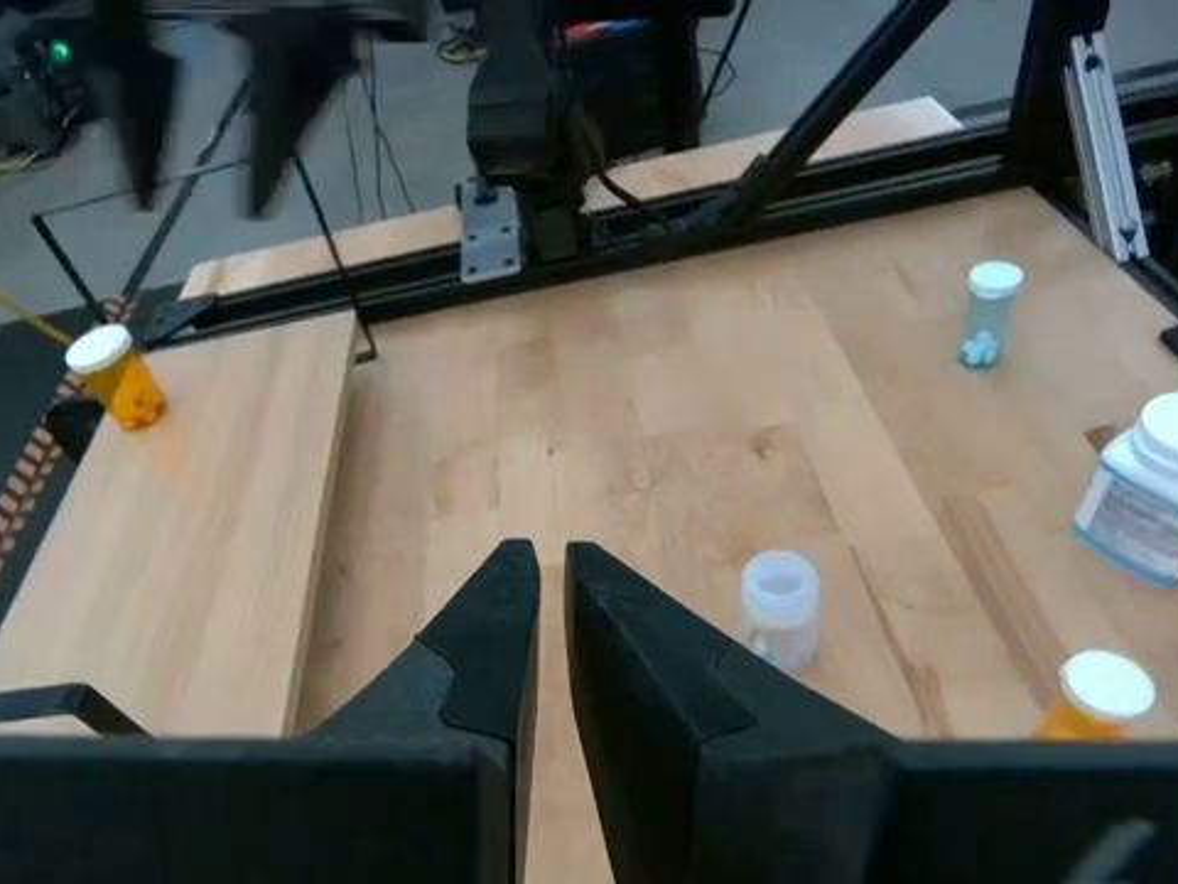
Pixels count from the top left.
**Question:** Please work out how wide the orange cylindrical medicine bottle at pixel x=104, y=357 is. Answer in cm. Roughly is fine. Use a full sentence.
**Answer:** The physical width of the orange cylindrical medicine bottle at pixel x=104, y=357 comes out to 4 cm.

**Question:** Compute the depth of the orange cylindrical medicine bottle at pixel x=104, y=357 in camera coordinates. Answer in cm. Roughly is fine. Use a full sentence.
**Answer:** From the viewpoint of this photo, the orange cylindrical medicine bottle at pixel x=104, y=357 is 53 cm away.

**Question:** How far is the orange cylindrical medicine bottle at pixel x=104, y=357 away from the cap at pixel x=1108, y=686? Answer in cm. Roughly is fine. Use a full sentence.
**Answer:** In the real scene, the orange cylindrical medicine bottle at pixel x=104, y=357 and the cap at pixel x=1108, y=686 are separated by 56 cm, point to point.

**Question:** The cap at pixel x=1108, y=686 — depth? Answer in cm. Roughly is fine. Use a full sentence.
**Answer:** The cap at pixel x=1108, y=686 lies at roughly 28 cm from the camera.

